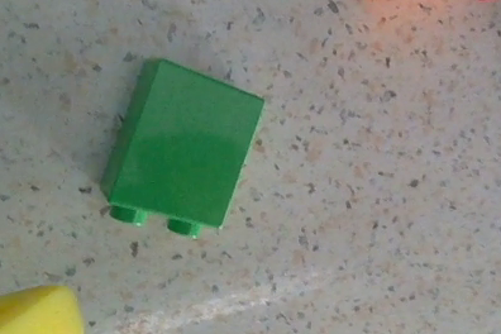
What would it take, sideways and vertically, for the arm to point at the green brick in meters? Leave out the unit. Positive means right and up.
-0.035, 0.012
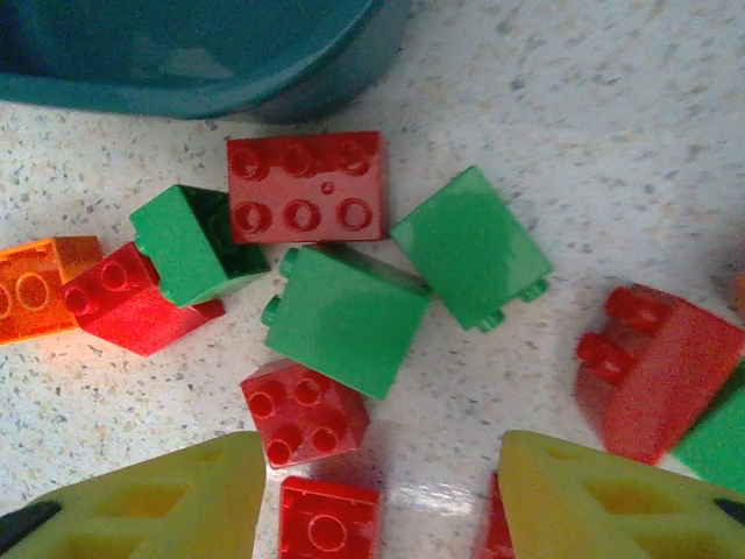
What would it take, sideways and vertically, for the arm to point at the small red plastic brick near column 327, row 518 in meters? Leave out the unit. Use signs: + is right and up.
-0.016, -0.059
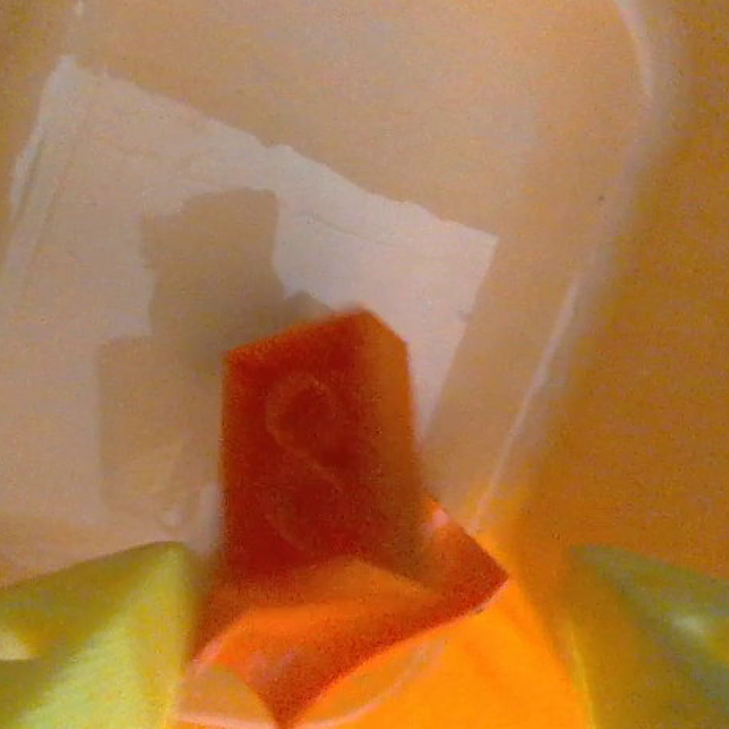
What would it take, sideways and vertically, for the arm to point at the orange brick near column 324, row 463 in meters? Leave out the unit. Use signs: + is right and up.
-0.009, 0.009
